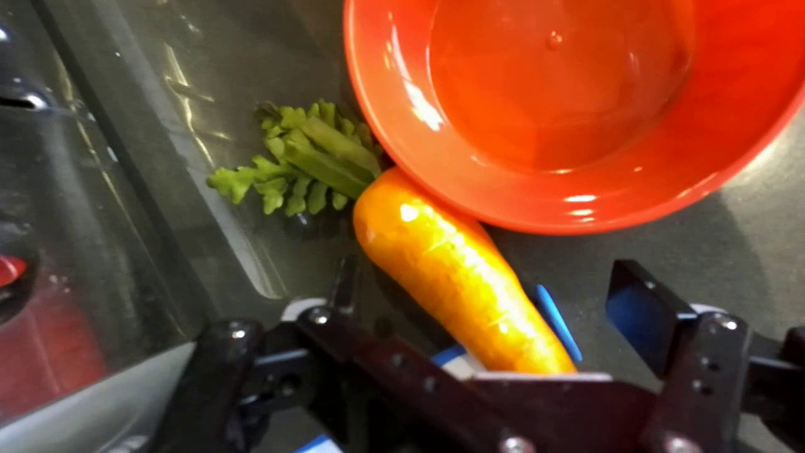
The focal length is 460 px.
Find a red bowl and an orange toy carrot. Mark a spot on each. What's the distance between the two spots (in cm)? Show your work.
Red bowl: at (571, 115), depth ≈ 17.9 cm
Orange toy carrot: at (431, 247), depth ≈ 16.0 cm
Offset in the image plane ≈ 7.5 cm
Depth offset = 17.9 − 16.0 = 1.9 cm
Straight-line distance = √(offset in the image plane² + depth offset²) = √(7.5² + 1.9²) = 7.7 cm
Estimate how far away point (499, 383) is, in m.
0.096
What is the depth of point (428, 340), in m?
0.202
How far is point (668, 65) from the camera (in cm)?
16.9
